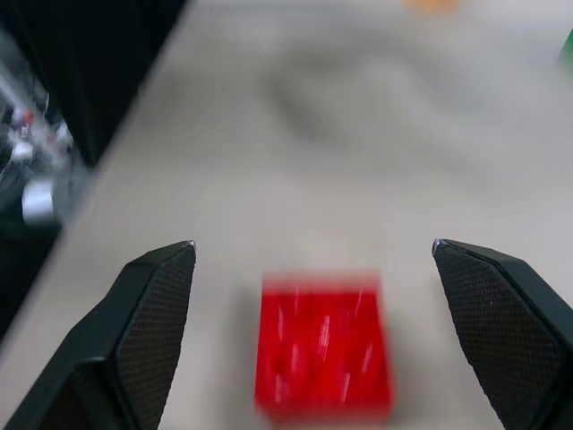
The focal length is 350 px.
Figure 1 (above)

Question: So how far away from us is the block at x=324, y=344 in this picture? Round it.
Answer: 9 cm

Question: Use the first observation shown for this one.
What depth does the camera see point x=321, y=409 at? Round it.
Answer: 8 cm

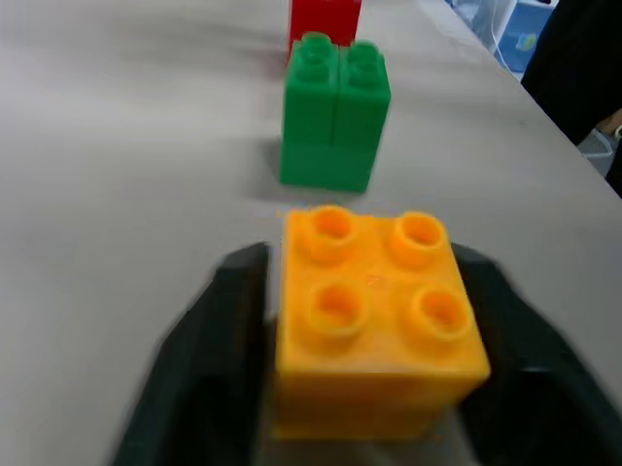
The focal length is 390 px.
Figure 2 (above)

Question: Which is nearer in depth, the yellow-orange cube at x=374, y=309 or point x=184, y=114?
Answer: the yellow-orange cube at x=374, y=309

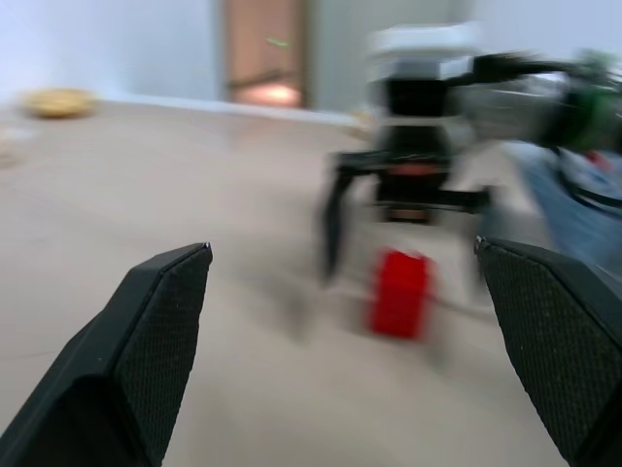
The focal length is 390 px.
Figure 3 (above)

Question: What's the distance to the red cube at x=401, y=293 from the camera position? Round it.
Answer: 21 cm

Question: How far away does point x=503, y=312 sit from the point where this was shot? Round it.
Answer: 9 cm

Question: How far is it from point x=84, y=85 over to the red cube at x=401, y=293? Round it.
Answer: 87 cm

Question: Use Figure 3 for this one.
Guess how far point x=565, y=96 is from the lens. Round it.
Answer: 26 cm

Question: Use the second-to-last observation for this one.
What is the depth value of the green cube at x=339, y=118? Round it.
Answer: 11 cm

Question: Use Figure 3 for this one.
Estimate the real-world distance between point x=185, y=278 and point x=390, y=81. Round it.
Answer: 17 cm

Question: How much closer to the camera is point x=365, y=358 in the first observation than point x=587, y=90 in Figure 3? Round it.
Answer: 17 cm

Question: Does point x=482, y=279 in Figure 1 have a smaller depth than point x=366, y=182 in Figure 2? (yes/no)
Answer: yes

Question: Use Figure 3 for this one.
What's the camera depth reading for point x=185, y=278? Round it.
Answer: 8 cm

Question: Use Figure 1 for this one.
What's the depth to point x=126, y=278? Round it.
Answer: 7 cm

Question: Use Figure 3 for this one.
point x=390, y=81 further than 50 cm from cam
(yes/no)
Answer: no

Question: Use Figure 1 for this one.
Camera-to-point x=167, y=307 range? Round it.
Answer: 8 cm

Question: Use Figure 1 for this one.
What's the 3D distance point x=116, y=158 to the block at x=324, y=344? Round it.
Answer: 15 cm

